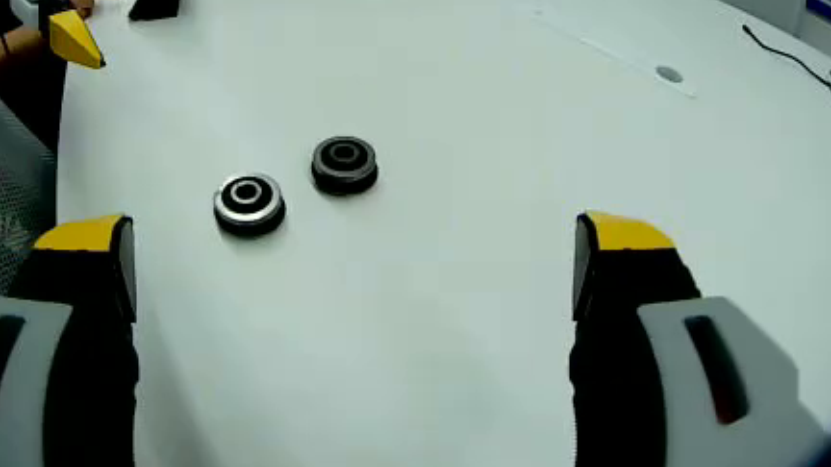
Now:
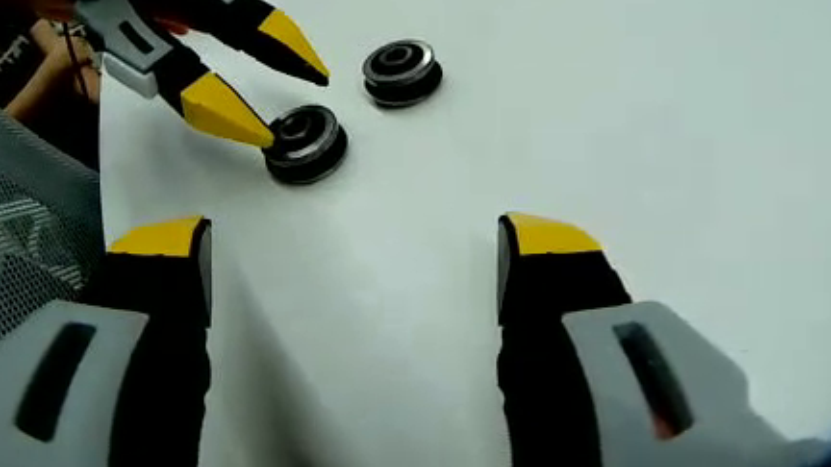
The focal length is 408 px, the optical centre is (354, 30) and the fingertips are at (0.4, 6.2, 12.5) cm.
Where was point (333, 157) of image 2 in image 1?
[270, 226]
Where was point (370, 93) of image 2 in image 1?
[313, 176]
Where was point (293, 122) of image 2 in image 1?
[245, 185]
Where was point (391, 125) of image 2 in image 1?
[325, 211]
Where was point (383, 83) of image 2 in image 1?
[328, 175]
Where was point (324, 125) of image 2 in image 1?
[270, 198]
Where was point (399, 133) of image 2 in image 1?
[330, 220]
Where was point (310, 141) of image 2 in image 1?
[257, 208]
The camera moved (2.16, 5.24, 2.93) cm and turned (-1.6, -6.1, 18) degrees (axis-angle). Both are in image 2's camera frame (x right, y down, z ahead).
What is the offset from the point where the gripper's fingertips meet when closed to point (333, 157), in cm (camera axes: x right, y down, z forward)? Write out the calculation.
Same point in image 1: (270, 226)
Lens distortion: too large to triangulate
Depth by eye ≈ 19.1 cm
Right of the camera ≈ -1.0 cm
Down from the camera ≈ 6.2 cm
Offset = (right, down, depth) - fingertips = (-1.0, 6.2, 19.1) - (0.4, 6.2, 12.5) = (-1.4, 0.0, 6.6) cm
Would closing now pinch that exact spot? no
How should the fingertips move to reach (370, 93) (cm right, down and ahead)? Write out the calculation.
Same point in image 1: (313, 176)
Lens distortion: too large to triangulate
Depth by eye ≈ 23.0 cm
Right of the camera = (x - centre x) · depth / focal length = (370 - 354) · 23.0 / 408 = 0.9 cm
Down from the camera = (y - centre y) · depth / focal length = (93 - 30) · 23.0 / 408 = 3.6 cm
Offset = (right, down, depth) - fingertips = (0.9, 3.6, 23.0) - (0.4, 6.2, 12.5) = (0.5, -2.6, 10.5) cm
Would closing now pinch that exact spot? no
